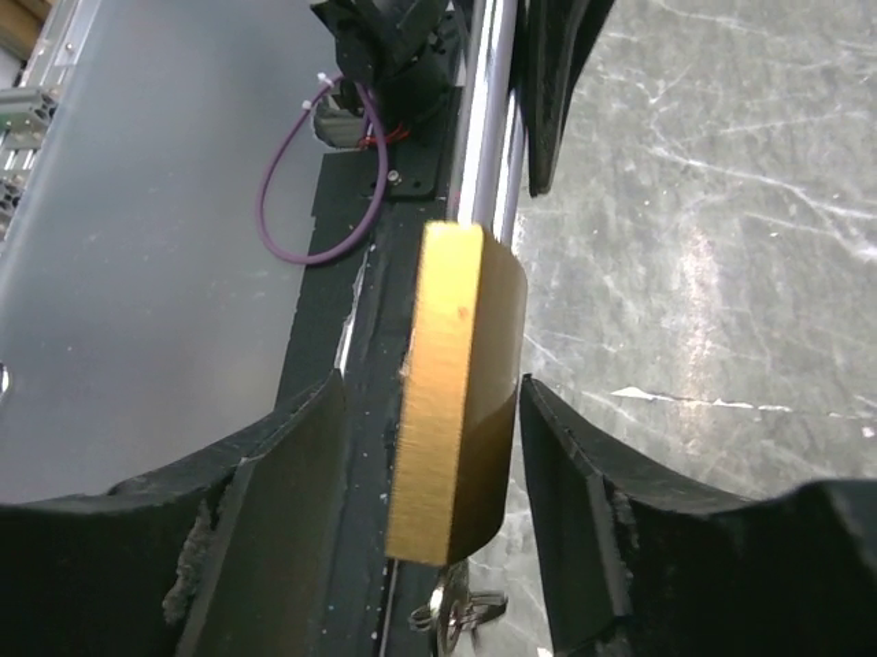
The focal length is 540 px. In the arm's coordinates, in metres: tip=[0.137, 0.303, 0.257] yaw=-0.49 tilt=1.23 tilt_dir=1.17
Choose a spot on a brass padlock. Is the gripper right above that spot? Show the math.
Brass padlock: at (467, 334)
Where the gripper would land: (531, 468)
Gap right in the picture ≈ 0.028 m (as if seen from straight overhead; perspective puts the point's pixel left of the landing spot)
Gap up in the picture ≈ -0.011 m (as if seen from straight overhead; perspective puts the point's pixel above the landing spot)
Picture right, in the arm's axes = (cos(yaw), sin(yaw)) = (cos(-0.49), sin(-0.49)) = (0.882, -0.471)
Picture up, in the arm's axes = (-sin(yaw), cos(yaw)) = (0.471, 0.882)
Move = gap right × picture right + gap up × picture up = 0.028 × (0.882, -0.471) + (-0.011) × (0.471, 0.882) = (0.020, -0.023) m
Goal = tip + move = (0.137, 0.303) + (0.020, -0.023) = (0.157, 0.280) m
Distance to move = √(0.020² + (-0.023)²) = 0.030 m
Lined up (within 0.02 m)? 0.030 ≥ 0.02, so no
